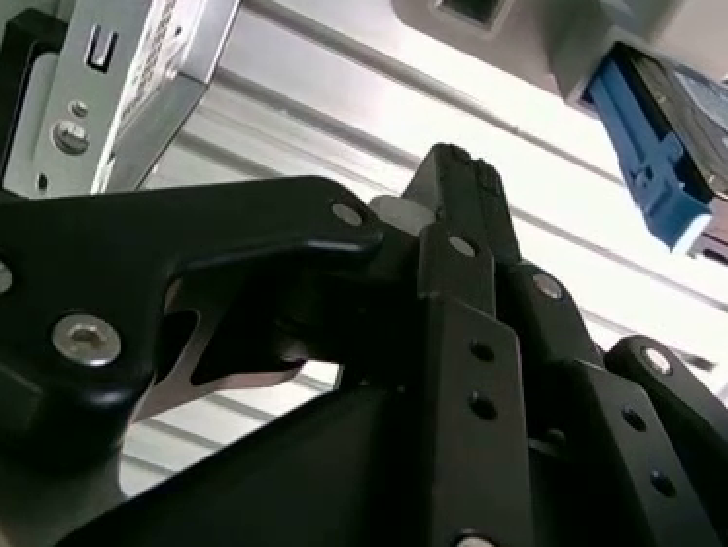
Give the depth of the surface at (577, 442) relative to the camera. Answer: 9.3 cm
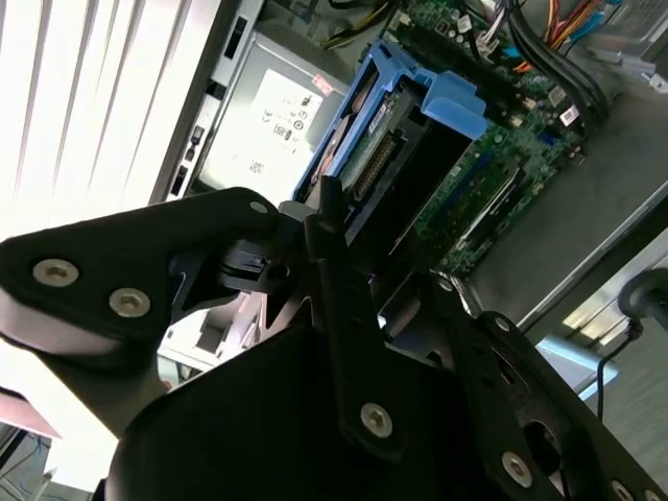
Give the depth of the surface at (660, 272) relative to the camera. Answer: 53.9 cm
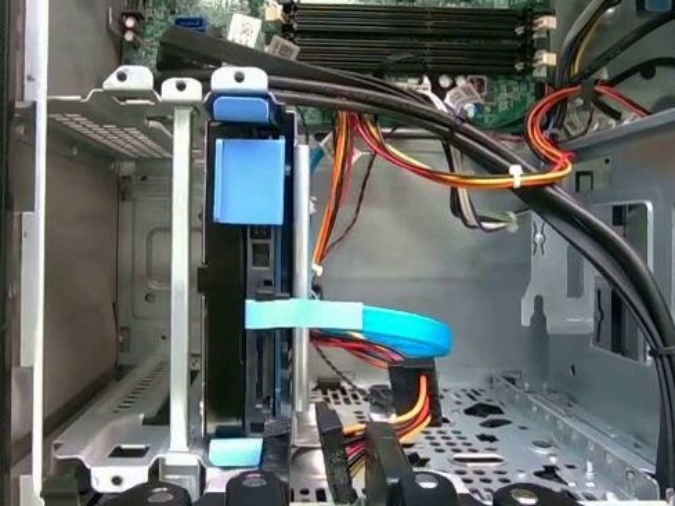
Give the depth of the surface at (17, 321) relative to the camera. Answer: 15.0 cm
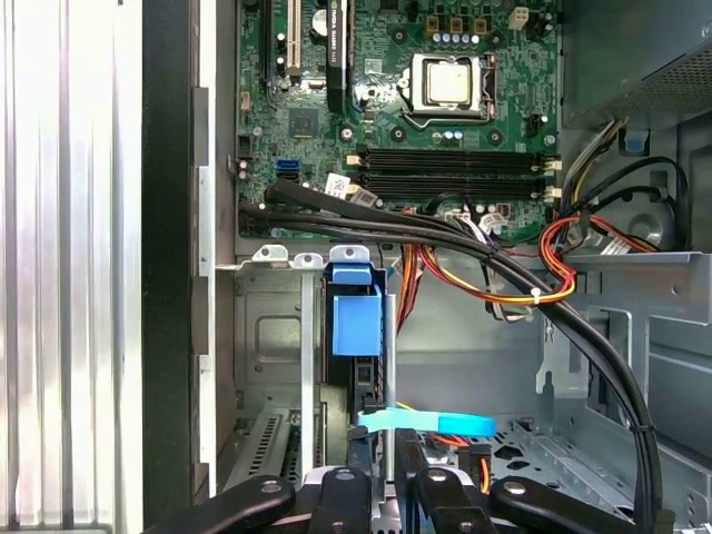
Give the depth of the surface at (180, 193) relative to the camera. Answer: 17.0 cm
